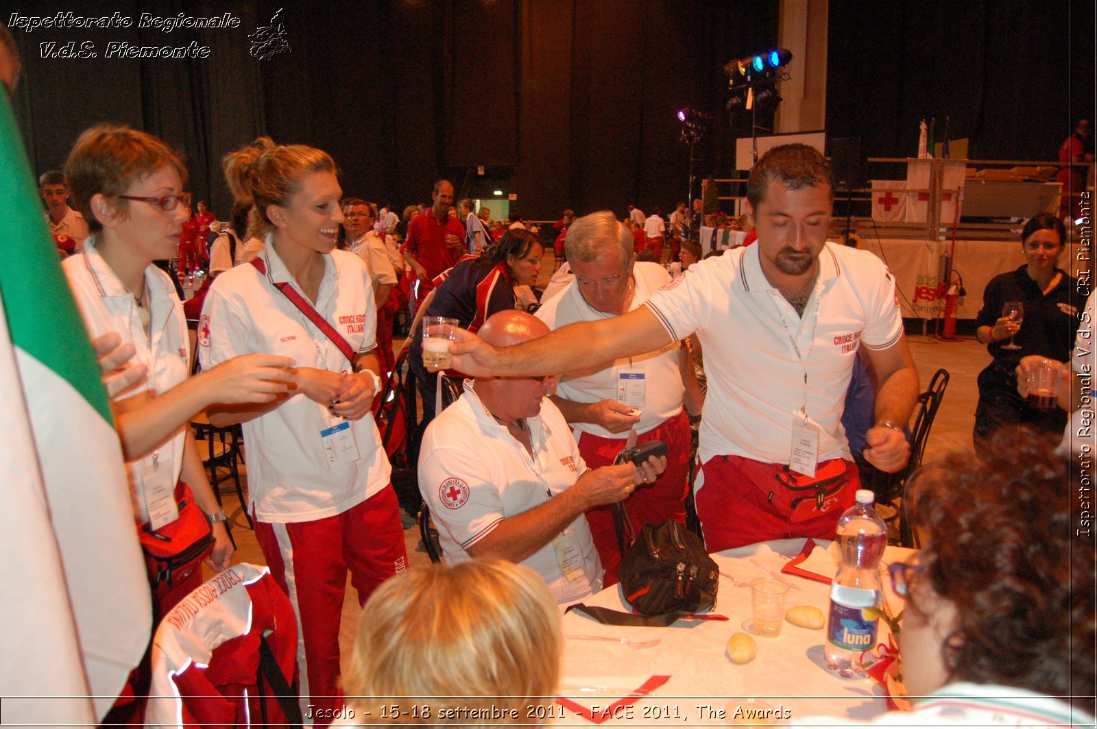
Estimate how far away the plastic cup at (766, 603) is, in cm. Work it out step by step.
Edge pixels: (769, 576), (769, 638)
Real size ≈ 13.9 cm
Apparent size = 638 - 576 = 62 px
Focal length ≈ 700 px
Distance from the camera = focal length * real size / apparent size = 700 * 13.9 / 62 = 156.9 cm
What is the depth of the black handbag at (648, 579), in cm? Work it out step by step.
Edge pixels: (570, 607), (714, 607)
Real size ≈ 33.9 cm
Apparent size = 714 - 570 = 144 px
Distance from the camera = focal length * real size / apparent size = 700 * 33.9 / 144 = 164.8 cm
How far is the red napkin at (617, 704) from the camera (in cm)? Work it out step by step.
Edge pixels: (556, 702), (671, 676)
Real size ≈ 22.6 cm
Apparent size = sqrt((671 - 556)^2 + (702 - 676)^2) = 118 px
Distance from the camera = focal length * real size / apparent size = 700 * 22.6 / 118 = 134.1 cm
